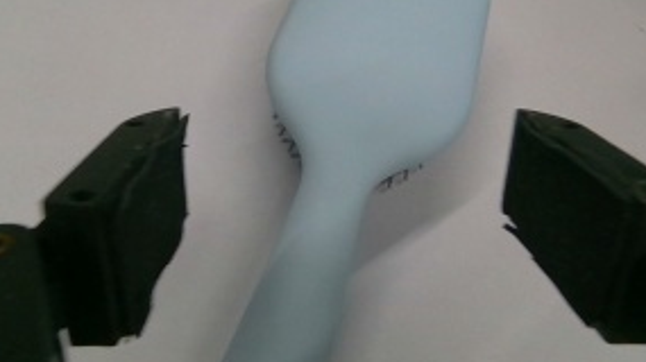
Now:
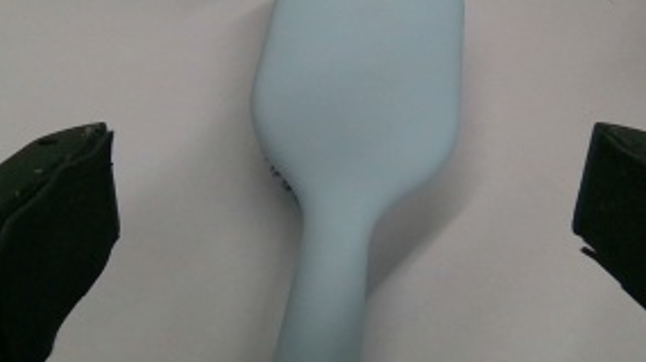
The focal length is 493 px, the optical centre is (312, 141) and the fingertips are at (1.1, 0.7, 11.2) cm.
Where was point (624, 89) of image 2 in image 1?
out of view
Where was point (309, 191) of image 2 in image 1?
[313, 145]
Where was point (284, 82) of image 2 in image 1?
[301, 43]
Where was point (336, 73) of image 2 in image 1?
[354, 43]
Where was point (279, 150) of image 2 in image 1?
[289, 106]
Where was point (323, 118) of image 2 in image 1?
[335, 80]
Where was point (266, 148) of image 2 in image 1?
[277, 104]
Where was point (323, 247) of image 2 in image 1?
[318, 198]
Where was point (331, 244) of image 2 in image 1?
[329, 196]
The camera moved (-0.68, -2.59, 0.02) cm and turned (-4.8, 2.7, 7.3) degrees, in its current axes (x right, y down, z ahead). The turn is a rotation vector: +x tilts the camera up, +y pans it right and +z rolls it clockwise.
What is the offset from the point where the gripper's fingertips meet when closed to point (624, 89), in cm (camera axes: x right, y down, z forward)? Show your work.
In image 1: out of view, so can't triangulate
Depth ≈ 22.8 cm
Right of the camera ≈ 14.6 cm
Down from the camera ≈ -2.4 cm
Offset = (right, down, depth) − fingertips = (14.6, -2.4, 22.8) − (1.1, 0.7, 11.2) = (13.5, -3.1, 11.6) cm
Between the fingers? no
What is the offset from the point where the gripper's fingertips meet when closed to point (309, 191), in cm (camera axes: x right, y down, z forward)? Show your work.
In image 1: (313, 145)
Lens distortion: small
With the camera's turn undone = (313, 145) rotated by (4.8, -2.7, -7.3) degrees = (288, 105)
Shift in y = 105 − 191 = -86 px
Pixels from centre = 105 − 141 = -36 px
Depth = (focal length × move down − pixels from centre × move ahead) / shift = (493 × (-2.59) − (-36) × 0.02) / (-86) = (-1276.87 − (-0.72)) / (-86) = -1276.15 / (-86) = 14.8 cm
Right of the camera = (x − centre x) × depth / focal length = (309 − 312) × 14.8 / 493 = -0.1 cm
Down from the camera = (y − centre y) × depth / focal length = (191 − 141) × 14.8 / 493 = 1.5 cm
Offset = (right, down, depth) − fingertips = (-0.1, 1.5, 14.8) − (1.1, 0.7, 11.2) = (-1.2, 0.8, 3.6) cm
Between the fingers? no
